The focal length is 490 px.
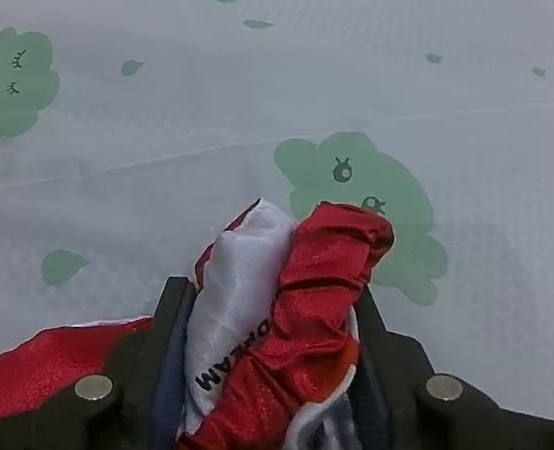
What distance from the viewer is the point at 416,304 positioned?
0.135 metres

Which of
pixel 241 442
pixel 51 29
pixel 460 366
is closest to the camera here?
pixel 241 442

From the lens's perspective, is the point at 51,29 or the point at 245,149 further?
the point at 51,29

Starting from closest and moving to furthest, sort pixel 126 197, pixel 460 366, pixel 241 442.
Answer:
pixel 241 442 → pixel 460 366 → pixel 126 197

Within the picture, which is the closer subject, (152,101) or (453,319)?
(453,319)

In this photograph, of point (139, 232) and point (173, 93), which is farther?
point (173, 93)

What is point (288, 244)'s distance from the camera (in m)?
0.103

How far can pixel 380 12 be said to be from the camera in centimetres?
22.4

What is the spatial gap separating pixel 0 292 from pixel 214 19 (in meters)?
0.147

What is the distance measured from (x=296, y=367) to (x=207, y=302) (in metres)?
0.023

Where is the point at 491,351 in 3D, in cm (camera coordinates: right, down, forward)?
(6.1, 3.7, 12.8)

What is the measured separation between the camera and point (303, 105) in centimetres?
17.7

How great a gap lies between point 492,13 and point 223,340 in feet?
0.794

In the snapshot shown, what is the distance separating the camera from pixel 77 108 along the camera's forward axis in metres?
0.164

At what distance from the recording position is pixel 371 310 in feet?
0.321

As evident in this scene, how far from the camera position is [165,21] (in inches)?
7.86

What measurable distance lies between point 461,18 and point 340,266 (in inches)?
7.78

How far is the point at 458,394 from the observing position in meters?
0.077

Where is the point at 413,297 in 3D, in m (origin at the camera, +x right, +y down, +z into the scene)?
(0.039, 0.021, 0.137)

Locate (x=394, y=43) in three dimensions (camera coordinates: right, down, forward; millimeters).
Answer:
(54, -82, 209)

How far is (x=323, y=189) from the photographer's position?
0.510 ft

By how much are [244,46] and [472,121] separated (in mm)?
99

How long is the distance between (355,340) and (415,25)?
0.185 metres
